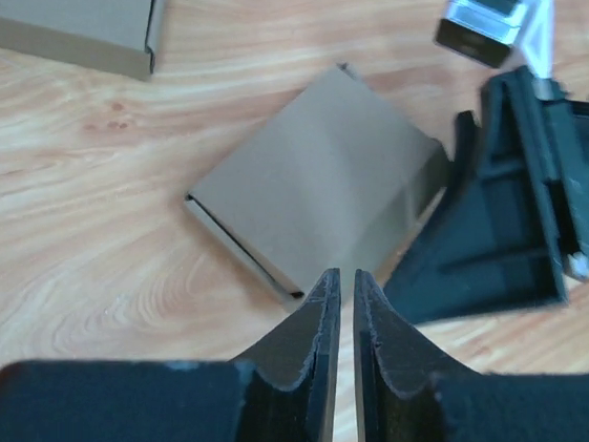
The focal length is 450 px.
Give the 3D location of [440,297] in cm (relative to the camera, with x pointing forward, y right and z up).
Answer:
(20.2, 6.7, -3.5)

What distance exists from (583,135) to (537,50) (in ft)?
0.158

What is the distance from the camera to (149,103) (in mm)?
275

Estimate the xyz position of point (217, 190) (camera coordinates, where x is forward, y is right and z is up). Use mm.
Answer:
(247, -40, 16)

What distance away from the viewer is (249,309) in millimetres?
273

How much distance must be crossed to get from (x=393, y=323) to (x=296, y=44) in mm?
255

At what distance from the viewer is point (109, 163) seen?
10.42 inches

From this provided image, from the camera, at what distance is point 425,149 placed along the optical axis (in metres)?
0.264

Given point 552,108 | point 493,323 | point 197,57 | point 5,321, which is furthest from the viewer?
point 493,323

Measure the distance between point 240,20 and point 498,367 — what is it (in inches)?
11.78

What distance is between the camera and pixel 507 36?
0.206 m

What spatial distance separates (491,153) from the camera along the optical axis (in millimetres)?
186

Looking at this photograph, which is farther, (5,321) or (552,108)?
(5,321)

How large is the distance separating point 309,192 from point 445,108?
15.4 centimetres

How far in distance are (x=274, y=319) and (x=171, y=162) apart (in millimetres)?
110

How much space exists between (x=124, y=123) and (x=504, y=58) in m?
0.211

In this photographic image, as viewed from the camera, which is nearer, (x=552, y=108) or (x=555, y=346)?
(x=552, y=108)

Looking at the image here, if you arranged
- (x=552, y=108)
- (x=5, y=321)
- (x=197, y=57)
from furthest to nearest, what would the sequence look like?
(x=197, y=57) > (x=5, y=321) > (x=552, y=108)

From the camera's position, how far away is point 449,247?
0.198 metres

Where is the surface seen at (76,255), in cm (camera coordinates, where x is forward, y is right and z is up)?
(25.4, -11.4, -1.8)

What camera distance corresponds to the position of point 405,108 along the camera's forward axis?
0.324 m

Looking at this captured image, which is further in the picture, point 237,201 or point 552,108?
point 237,201

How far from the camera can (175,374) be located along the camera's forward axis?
0.034 metres
